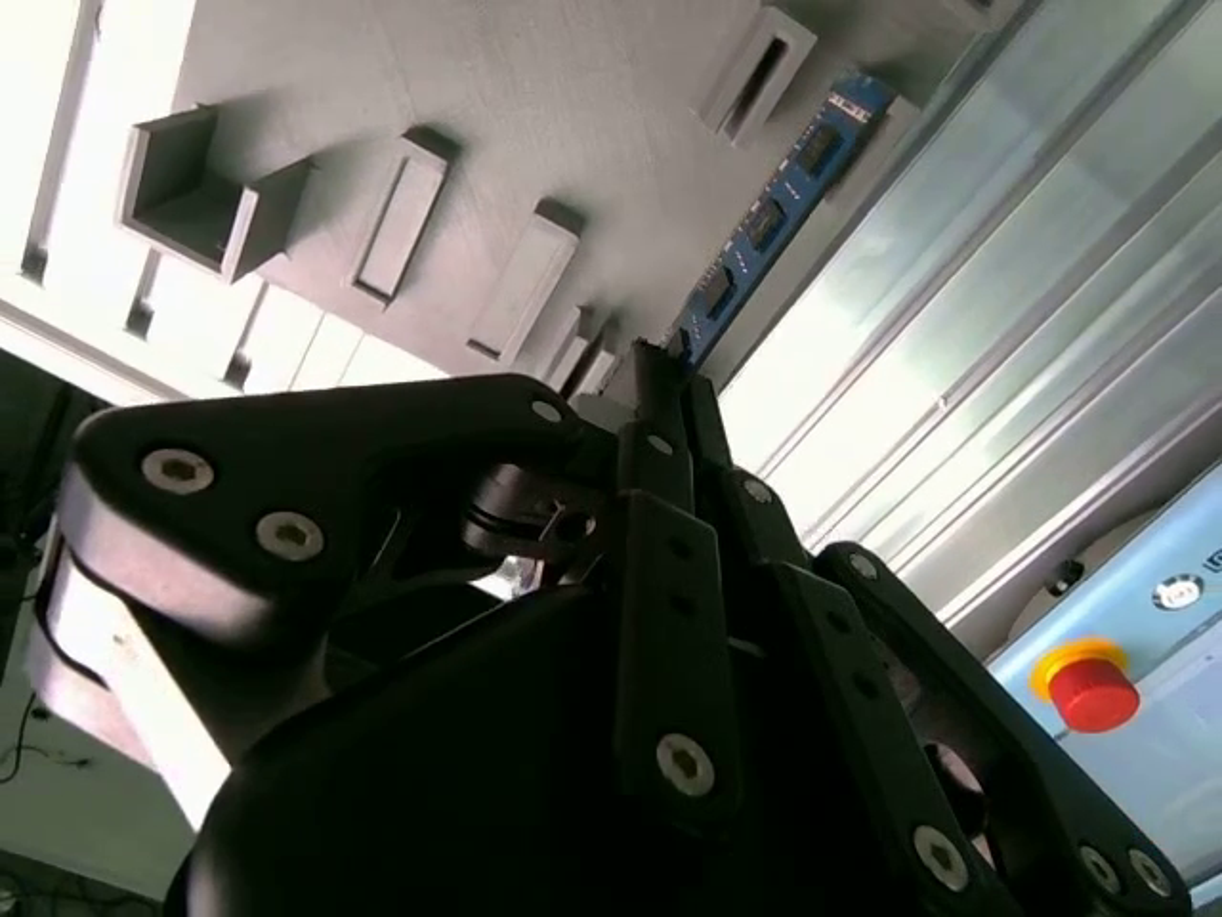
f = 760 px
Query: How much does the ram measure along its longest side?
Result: 2.6 inches
